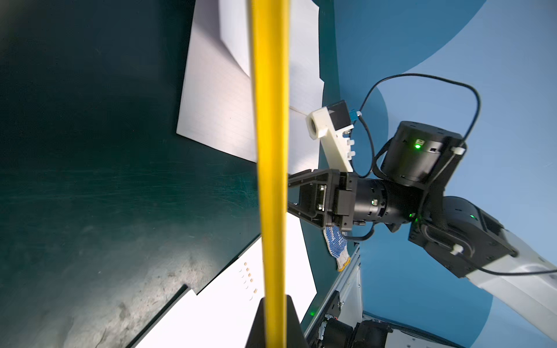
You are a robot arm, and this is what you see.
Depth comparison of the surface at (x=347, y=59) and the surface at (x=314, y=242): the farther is the surface at (x=347, y=59).
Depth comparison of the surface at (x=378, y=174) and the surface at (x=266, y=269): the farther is the surface at (x=378, y=174).
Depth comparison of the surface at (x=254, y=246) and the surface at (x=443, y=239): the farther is the surface at (x=254, y=246).
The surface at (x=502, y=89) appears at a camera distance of 39 cm.
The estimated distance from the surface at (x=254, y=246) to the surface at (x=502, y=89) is 57 cm.
